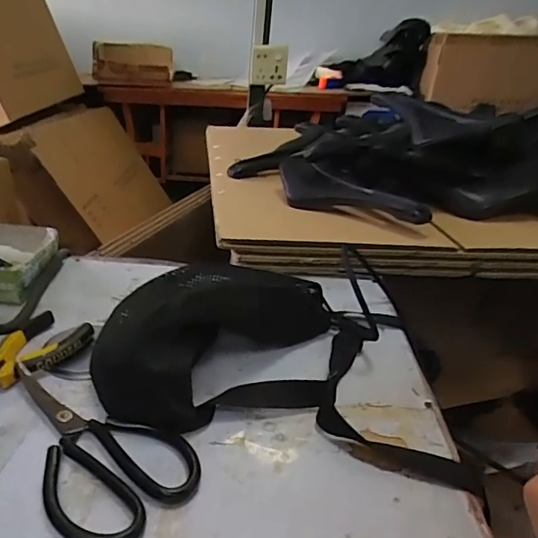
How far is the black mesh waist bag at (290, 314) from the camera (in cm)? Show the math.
Edges: (99, 399), (478, 480)
Physical size ≈ 34.5 cm
Size in pixels = √((478 − 99)² + (480 − 399)²) = 388 px
Focal length ≈ 490 px
Distance = focal length × physical size ÷ size in pixels = 490 × 34.5 ÷ 388 = 43.6 cm
